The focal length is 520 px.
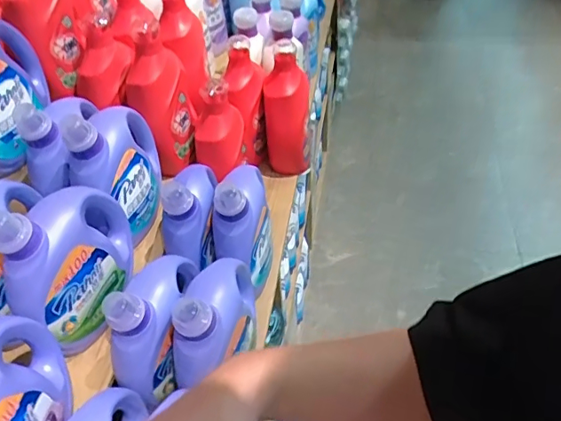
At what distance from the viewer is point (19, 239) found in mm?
718

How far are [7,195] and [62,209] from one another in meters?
0.088

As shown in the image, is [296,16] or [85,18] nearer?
[85,18]

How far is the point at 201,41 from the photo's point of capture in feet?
4.271

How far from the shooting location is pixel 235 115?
1185 millimetres

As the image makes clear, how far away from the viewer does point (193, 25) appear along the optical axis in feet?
4.184

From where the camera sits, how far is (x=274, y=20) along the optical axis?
143.3 cm

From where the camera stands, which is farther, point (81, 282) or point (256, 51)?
point (256, 51)

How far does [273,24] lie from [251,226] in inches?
28.11

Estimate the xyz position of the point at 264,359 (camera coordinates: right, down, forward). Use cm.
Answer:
(-1.1, 10.2, 35.8)

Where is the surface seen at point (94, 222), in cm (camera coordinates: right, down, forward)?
(-32.8, 2.1, 92.0)

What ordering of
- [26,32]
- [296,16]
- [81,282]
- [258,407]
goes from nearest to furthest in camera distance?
[258,407], [81,282], [26,32], [296,16]

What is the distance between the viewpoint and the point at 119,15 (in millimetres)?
1314

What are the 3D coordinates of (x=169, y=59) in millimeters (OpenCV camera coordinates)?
(-237, -321, 1111)

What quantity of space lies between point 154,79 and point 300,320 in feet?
3.284

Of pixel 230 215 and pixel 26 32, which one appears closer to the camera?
pixel 230 215

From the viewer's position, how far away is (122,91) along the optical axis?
114.6 centimetres

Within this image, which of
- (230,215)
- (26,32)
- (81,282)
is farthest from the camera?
(26,32)

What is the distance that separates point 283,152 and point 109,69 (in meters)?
0.509

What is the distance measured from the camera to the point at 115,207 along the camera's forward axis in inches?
35.84

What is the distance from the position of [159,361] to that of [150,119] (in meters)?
0.554

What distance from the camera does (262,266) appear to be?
1.079 metres

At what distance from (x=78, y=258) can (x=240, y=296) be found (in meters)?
0.267
